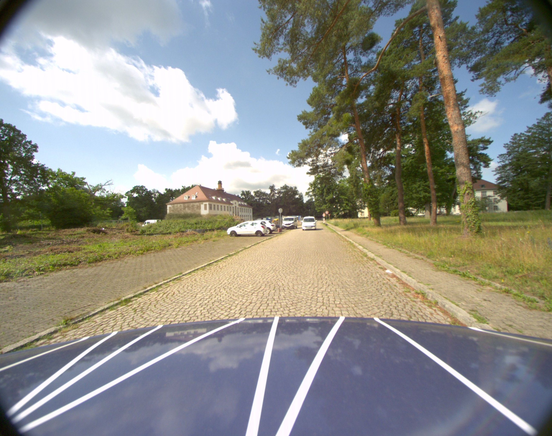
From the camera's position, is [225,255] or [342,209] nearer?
[225,255]

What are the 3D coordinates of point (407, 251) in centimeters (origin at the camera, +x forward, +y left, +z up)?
(774, -520, -126)

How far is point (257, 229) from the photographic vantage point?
18.3 m

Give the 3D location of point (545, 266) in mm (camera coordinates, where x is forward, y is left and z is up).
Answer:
(4124, -5722, -973)

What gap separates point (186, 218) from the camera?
35103mm

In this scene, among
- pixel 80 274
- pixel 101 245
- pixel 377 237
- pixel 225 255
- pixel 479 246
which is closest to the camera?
pixel 479 246

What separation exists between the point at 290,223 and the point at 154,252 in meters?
21.0

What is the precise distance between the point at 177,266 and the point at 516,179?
303 feet

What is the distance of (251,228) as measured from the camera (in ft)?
60.3

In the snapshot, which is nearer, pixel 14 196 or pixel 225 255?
pixel 225 255

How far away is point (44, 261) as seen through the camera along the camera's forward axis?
27.0 ft

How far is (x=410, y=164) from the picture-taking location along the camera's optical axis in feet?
145

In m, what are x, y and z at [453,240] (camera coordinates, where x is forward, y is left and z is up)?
(7.93, -7.22, -0.84)

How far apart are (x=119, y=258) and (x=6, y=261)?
18.2 ft

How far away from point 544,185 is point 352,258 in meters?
95.4

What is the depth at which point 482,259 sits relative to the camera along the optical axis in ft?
16.4

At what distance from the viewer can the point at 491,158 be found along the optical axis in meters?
45.3

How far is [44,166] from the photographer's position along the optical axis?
130ft

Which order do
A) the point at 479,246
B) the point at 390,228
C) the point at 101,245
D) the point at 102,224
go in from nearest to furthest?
the point at 479,246 → the point at 390,228 → the point at 101,245 → the point at 102,224

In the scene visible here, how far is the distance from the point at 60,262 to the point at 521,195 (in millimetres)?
97603

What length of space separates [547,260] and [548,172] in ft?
302

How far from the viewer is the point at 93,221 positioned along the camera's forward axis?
138 feet

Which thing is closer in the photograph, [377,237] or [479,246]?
[479,246]
